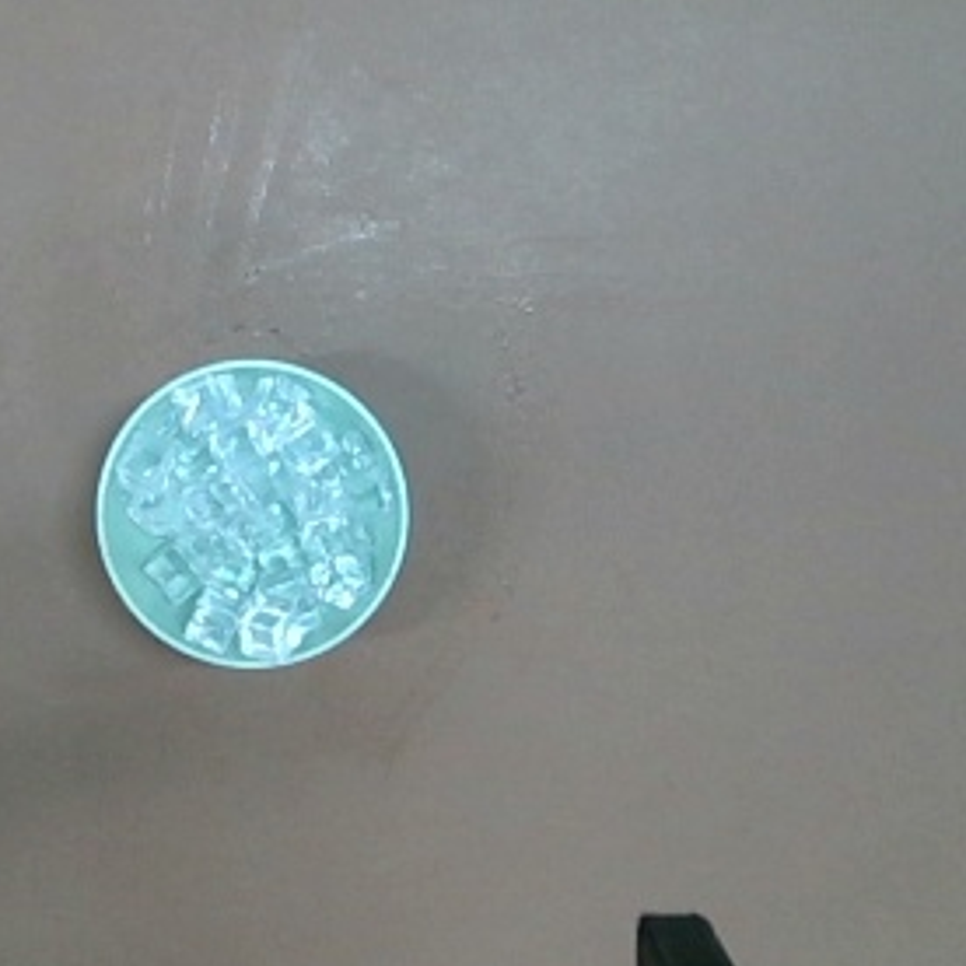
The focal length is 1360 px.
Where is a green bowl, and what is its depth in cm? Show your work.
Pixel: (148, 565)
Edge pixels: (99, 514), (407, 514)
Size in the image = 407 - 99 = 308 px
Physical size ≈ 13.3 cm
Distance from the camera = focal length × physical size / size in the image = 1360 × 13.3 / 308 = 58.7 cm
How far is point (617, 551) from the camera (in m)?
0.639
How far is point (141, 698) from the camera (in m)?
0.645
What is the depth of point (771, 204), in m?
0.623
